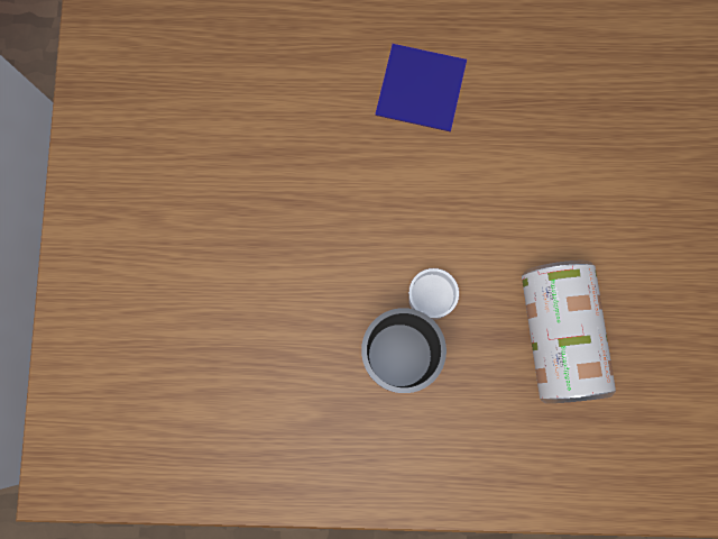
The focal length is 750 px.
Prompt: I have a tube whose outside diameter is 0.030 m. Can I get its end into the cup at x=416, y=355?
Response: yes

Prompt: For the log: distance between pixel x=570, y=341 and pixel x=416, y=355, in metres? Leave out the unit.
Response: 0.142

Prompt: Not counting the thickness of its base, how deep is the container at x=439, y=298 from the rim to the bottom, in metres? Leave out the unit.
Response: 0.020

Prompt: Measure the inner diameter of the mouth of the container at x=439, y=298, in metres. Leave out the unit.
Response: 0.041

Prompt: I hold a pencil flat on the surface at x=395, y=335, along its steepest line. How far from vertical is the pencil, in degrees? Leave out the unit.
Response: 90

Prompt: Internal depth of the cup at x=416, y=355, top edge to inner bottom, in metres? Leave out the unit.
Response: 0.090

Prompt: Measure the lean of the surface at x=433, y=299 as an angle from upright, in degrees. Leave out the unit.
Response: 90

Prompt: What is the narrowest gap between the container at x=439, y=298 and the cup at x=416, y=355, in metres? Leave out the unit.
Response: 0.008

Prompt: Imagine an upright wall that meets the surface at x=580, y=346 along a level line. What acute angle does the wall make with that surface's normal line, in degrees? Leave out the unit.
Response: 1

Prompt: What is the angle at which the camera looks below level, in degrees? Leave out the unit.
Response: 81

